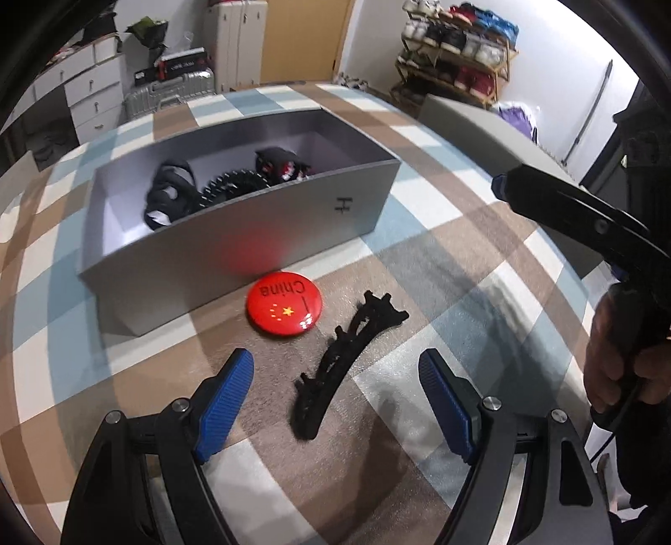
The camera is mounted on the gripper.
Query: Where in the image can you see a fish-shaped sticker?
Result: Not in this picture
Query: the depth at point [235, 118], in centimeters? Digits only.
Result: 14
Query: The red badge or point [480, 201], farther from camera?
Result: point [480, 201]
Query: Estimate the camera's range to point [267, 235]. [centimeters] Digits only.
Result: 13
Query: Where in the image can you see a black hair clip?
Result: [342, 369]
